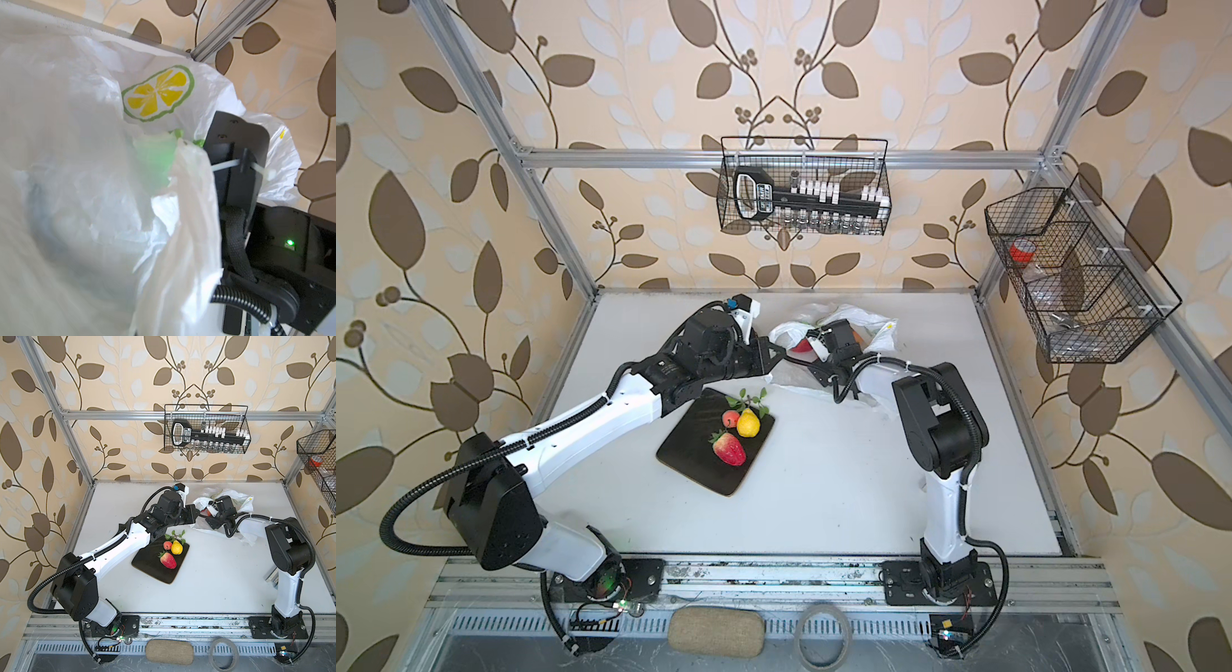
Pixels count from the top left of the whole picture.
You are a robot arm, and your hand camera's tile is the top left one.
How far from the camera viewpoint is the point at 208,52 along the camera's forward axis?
72.0 centimetres

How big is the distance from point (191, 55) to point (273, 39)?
224 millimetres

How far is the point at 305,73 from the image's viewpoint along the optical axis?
1.919 feet

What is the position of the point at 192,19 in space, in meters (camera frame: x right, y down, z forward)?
(0.059, -0.338, 0.614)

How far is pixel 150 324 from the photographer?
0.252ft

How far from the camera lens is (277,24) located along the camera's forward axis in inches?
24.20

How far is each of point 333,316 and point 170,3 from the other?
1.907 ft

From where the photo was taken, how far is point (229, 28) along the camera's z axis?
66.7cm

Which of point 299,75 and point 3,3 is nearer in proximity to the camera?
point 3,3

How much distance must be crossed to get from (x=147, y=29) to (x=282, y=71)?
33.8cm

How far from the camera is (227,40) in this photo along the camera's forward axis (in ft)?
2.292

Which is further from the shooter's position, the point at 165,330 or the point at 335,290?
the point at 335,290

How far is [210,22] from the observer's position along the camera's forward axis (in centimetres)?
65.0

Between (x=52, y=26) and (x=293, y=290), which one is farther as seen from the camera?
(x=52, y=26)

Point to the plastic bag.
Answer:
[54,189]

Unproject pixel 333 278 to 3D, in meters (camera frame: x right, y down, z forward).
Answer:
(0.112, 0.071, 0.165)

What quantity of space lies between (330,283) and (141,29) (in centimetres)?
58.1

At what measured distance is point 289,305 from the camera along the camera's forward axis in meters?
0.164
